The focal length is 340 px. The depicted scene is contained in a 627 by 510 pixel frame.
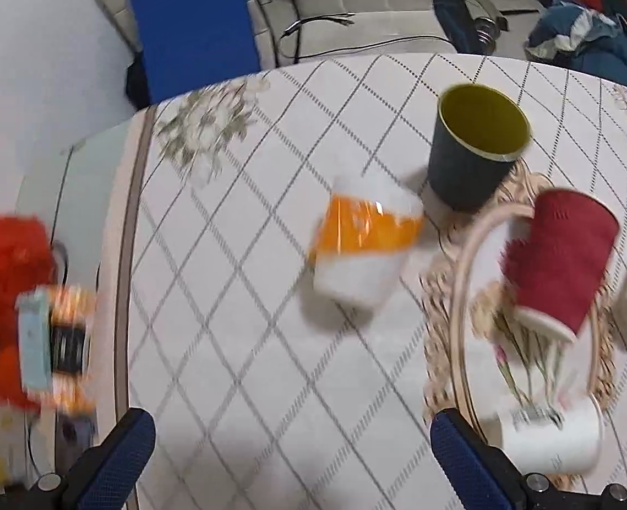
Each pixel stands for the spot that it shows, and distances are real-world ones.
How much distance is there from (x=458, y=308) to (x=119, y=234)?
0.368 meters

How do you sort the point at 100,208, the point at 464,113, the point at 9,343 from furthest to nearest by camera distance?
the point at 100,208
the point at 9,343
the point at 464,113

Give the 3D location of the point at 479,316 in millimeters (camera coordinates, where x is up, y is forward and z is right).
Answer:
(-48, 263, 144)

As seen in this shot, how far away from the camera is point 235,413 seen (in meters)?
0.274

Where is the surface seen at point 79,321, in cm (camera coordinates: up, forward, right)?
(-6.0, 28.4, -24.1)

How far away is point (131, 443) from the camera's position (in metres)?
0.084

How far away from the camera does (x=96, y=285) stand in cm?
34.4

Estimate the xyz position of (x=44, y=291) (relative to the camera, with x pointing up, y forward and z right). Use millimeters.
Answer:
(-26, 280, -290)

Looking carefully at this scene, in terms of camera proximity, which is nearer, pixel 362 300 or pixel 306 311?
pixel 362 300

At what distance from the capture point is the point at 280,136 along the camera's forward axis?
34.8cm

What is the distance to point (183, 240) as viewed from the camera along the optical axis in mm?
333

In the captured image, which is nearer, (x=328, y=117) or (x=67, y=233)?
(x=328, y=117)

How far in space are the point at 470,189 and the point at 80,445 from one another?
487 mm

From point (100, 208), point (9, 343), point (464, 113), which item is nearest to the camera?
point (464, 113)

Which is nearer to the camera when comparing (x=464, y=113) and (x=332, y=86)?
(x=464, y=113)

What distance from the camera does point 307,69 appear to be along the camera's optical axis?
37.2 cm

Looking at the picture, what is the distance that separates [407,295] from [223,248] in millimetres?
177

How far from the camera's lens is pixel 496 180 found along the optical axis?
0.228 metres

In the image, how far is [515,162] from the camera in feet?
0.649

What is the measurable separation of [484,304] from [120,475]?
28.3 centimetres

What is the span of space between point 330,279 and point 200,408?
17.7cm

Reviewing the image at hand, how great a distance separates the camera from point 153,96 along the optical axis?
2.417 feet

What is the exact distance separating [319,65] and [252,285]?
10.93 inches
